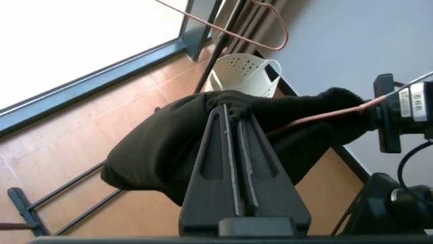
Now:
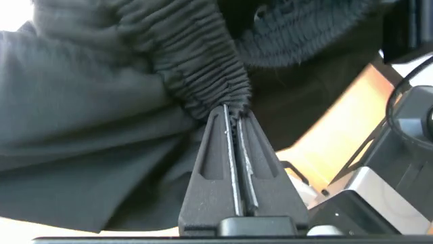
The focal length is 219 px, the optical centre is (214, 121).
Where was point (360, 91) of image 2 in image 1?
[325, 171]
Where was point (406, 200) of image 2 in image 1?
out of view
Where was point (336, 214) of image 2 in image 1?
out of view
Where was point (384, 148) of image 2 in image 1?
[361, 221]
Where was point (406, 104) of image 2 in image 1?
[372, 186]
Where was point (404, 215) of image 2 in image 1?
out of view
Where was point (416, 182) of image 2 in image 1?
out of view
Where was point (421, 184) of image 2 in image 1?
out of view
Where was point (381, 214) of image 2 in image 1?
out of view
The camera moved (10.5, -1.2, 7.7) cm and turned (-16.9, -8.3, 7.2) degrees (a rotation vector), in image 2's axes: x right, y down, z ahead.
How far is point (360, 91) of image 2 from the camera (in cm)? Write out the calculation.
Same point in image 1: (325, 171)
Lens distortion: small
Without the rotation = (325, 171) rotated by (16.9, 8.3, -7.2) degrees = (368, 90)
Shift in x = 368 - 360 = 8 px, too small to triangulate
Depth by eye ≈ 143.9 cm
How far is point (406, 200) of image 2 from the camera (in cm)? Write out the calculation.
Same point in image 1: out of view, so can't triangulate
Depth by eye ≈ 36.0 cm
